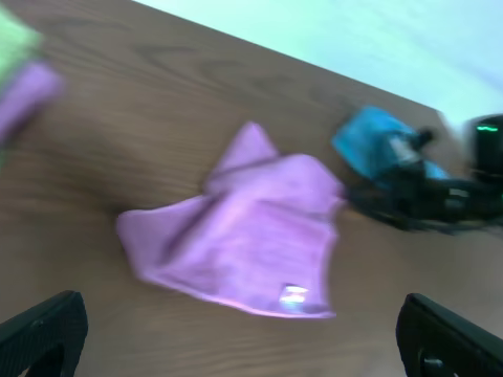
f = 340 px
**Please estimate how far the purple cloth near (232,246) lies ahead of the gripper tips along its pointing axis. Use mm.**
250

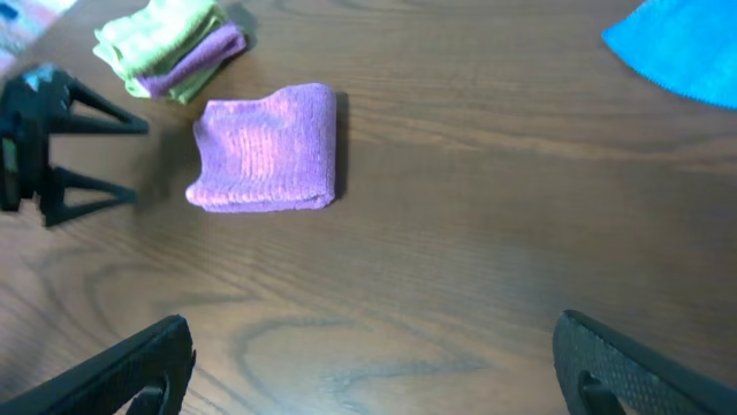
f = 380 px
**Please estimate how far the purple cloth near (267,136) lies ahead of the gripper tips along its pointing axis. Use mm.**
283

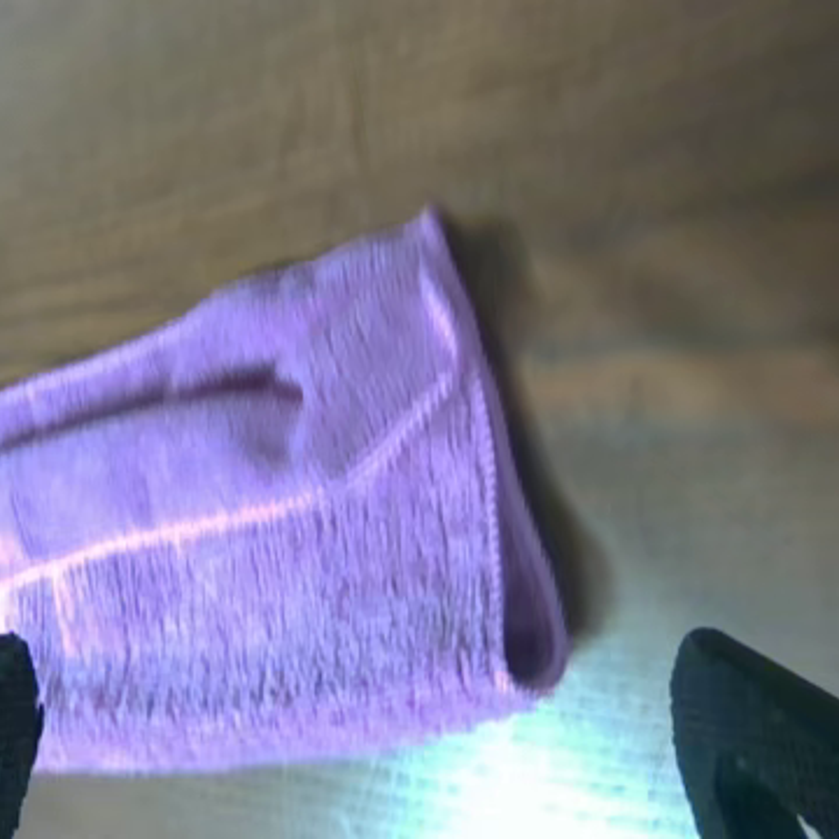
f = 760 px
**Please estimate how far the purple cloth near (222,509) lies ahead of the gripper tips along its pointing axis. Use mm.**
102

